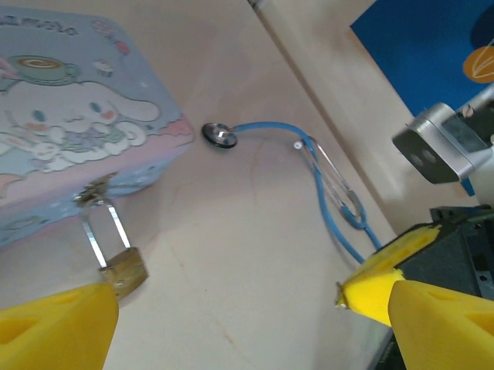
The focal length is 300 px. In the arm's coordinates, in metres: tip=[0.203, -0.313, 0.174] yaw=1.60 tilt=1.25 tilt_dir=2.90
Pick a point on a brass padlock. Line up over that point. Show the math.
Brass padlock: pixel (124, 270)
Where the gripper would land: (93, 368)
Gap right in the image ≈ -0.003 m
Gap up in the image ≈ 0.057 m
Image right, in the arm's axes = (cos(yaw), sin(yaw)) = (cos(1.60), sin(1.60)) = (-0.029, 1.000)
Image up, in the arm's axes = (-sin(yaw), cos(yaw)) = (-1.000, -0.029)
Move = gap right × image right + gap up × image up = -0.003 × (-0.029, 1.000) + 0.057 × (-1.000, -0.029) = (-0.057, -0.005) m
Target = tip + move = (0.203, -0.313) + (-0.057, -0.005) = (0.146, -0.318) m
Distance to move = √((-0.057)² + (-0.005)²) = 0.057 m
Lined up before moving (within 0.02 m)? 0.057 ≥ 0.02, so no
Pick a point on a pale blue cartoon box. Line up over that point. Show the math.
Pale blue cartoon box: pixel (88, 113)
Where the gripper would land: (93, 368)
Gap right in the image ≈ -0.066 m
Gap up in the image ≈ 0.124 m
Image right, in the arm's axes = (cos(yaw), sin(yaw)) = (cos(1.60), sin(1.60)) = (-0.029, 1.000)
Image up, in the arm's axes = (-sin(yaw), cos(yaw)) = (-1.000, -0.029)
Move = gap right × image right + gap up × image up = -0.066 × (-0.029, 1.000) + 0.124 × (-1.000, -0.029) = (-0.122, -0.070) m
Target = tip + move = (0.203, -0.313) + (-0.122, -0.070) = (0.081, -0.383) m
Distance to move = √((-0.122)² + (-0.070)²) = 0.141 m
Lined up before moving (within 0.02 m)? 0.141 ≥ 0.02, so no
